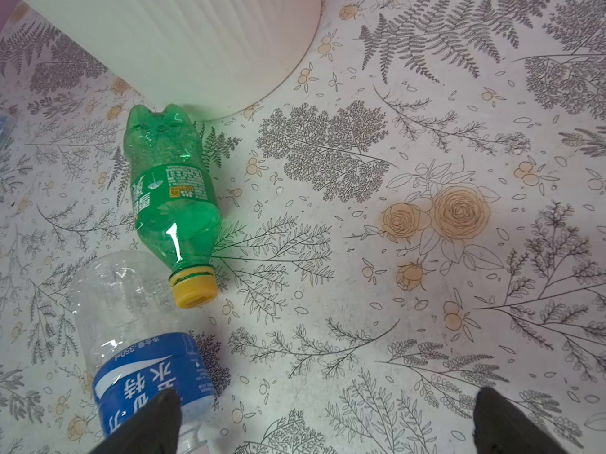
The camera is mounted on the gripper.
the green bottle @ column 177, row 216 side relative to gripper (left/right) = left
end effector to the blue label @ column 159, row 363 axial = 0.073 m
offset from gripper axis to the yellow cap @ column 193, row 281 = left by 0.091 m and down by 0.035 m
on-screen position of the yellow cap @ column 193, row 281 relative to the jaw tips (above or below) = above
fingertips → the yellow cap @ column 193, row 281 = 0.150 m
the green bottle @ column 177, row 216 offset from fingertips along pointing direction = 0.139 m
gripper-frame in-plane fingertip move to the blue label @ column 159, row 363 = left by 0.102 m and down by 0.063 m
